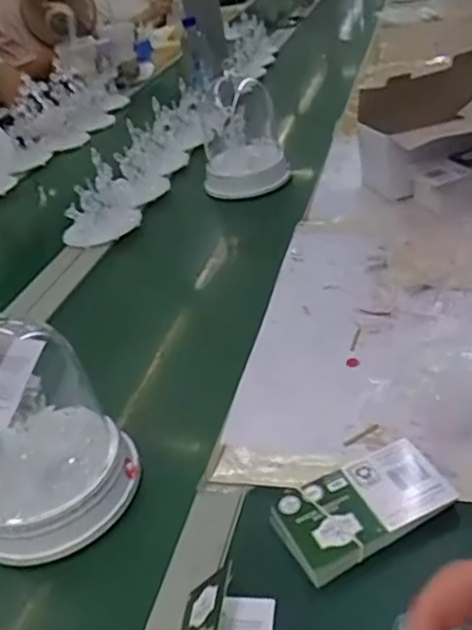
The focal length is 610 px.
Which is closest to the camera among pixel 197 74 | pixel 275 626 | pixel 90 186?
pixel 275 626

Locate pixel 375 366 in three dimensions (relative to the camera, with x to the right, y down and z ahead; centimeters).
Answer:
(14.0, 5.2, 60.6)

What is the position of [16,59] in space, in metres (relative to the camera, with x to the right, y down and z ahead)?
(-0.706, -0.821, 1.989)

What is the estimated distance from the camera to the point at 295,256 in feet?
2.717

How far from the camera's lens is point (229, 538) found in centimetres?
48.9

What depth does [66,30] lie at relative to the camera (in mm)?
1716

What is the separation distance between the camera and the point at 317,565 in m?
0.427

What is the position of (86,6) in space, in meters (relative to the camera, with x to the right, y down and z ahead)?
(-0.452, -0.930, 1.869)

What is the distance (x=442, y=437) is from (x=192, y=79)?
108.2 cm

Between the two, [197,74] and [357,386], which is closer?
[357,386]

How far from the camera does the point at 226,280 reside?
1.167m

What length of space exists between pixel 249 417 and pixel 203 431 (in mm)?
606

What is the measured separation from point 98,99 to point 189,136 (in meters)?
0.464

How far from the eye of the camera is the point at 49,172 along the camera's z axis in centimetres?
139.5

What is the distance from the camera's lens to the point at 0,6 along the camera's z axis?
78.99 inches

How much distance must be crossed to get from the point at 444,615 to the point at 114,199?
0.856 m

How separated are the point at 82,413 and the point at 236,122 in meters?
0.669

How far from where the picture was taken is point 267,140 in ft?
3.361

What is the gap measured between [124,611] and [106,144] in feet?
4.355

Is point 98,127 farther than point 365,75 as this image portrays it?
Yes

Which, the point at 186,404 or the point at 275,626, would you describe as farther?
the point at 186,404

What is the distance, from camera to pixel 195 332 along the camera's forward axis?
1.135m

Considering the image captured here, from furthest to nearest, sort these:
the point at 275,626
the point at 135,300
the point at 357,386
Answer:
the point at 135,300
the point at 357,386
the point at 275,626
